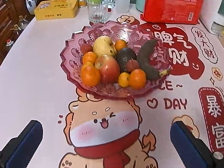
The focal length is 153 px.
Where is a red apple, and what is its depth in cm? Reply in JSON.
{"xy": [107, 68], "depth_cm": 35.0}
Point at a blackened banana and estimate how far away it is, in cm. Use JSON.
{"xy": [147, 59], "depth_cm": 37.3}
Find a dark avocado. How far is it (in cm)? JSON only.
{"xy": [125, 57], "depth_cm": 38.4}
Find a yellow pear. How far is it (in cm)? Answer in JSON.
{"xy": [103, 45], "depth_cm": 38.8}
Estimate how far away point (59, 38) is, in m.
0.51
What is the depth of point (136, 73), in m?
0.33
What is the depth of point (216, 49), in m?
0.50
